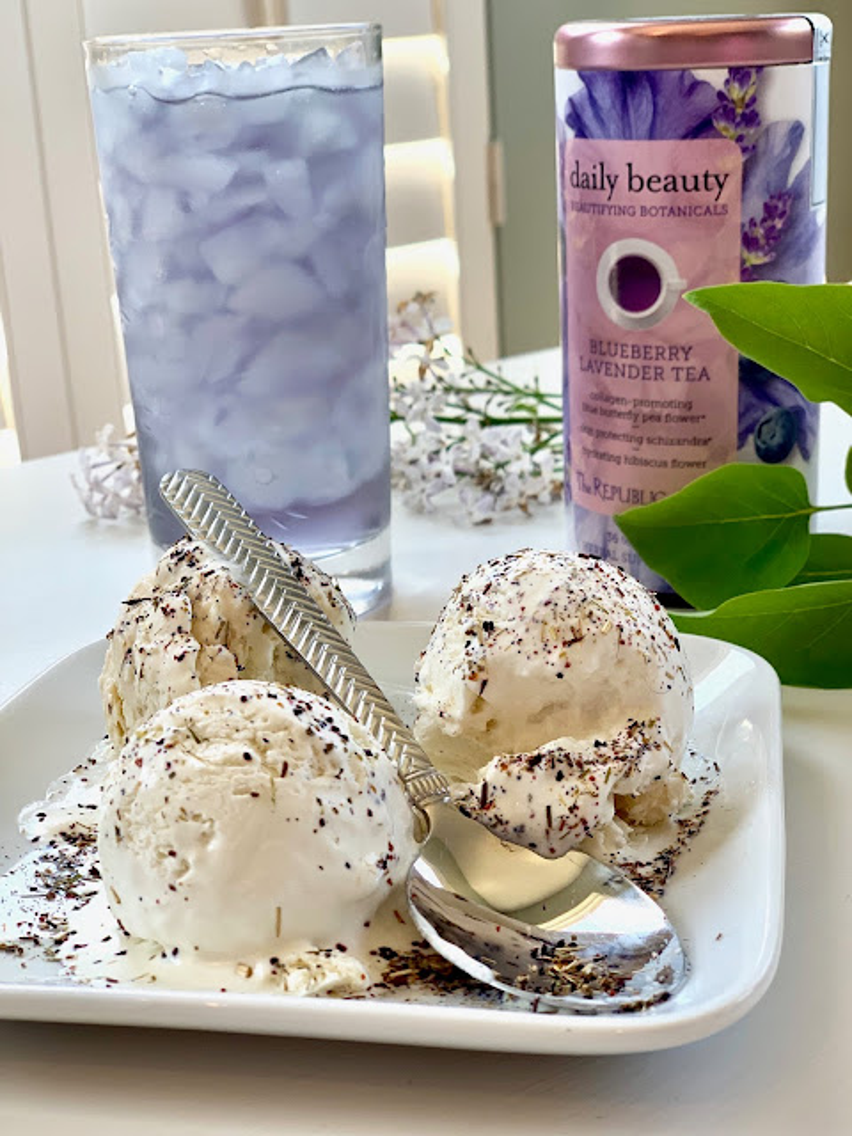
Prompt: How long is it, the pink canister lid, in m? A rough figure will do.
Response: Approx. 0.07m

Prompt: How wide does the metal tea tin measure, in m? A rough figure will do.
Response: Approx. 0.07m

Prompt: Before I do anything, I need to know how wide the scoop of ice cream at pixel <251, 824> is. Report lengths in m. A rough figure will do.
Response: Approx. 0.06m

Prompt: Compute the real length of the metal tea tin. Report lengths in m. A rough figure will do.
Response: Approx. 0.15m

